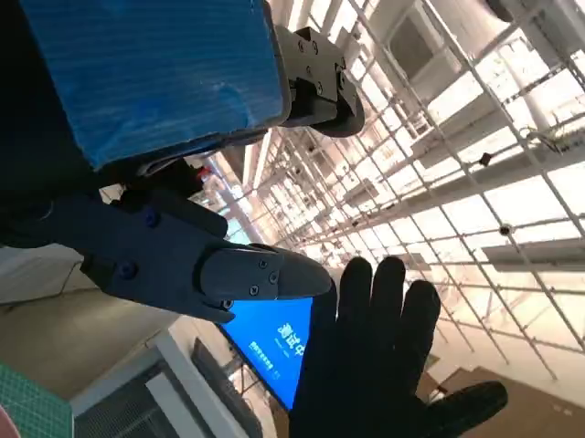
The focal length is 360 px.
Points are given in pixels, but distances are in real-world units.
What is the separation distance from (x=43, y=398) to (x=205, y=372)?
64.0 centimetres

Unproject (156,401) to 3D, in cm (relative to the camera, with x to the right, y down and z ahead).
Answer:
(-37.8, 50.6, 99.9)

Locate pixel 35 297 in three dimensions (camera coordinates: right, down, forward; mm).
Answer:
(-1142, 338, 1582)

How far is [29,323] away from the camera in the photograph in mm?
1510

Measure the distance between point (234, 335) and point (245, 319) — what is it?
5.9 cm

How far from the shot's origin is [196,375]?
3.297 feet

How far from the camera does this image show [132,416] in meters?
1.006

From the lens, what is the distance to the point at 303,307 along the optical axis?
117.9 cm

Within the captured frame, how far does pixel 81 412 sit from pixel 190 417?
31.1 centimetres

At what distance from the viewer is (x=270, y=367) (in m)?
1.160

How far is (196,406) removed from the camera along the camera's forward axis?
0.997m

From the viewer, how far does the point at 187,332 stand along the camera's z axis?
1.152 meters

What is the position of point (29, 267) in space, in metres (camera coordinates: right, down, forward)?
(-0.905, 0.161, 1.228)

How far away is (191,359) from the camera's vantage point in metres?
1.035

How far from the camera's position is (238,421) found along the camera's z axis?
1.081m
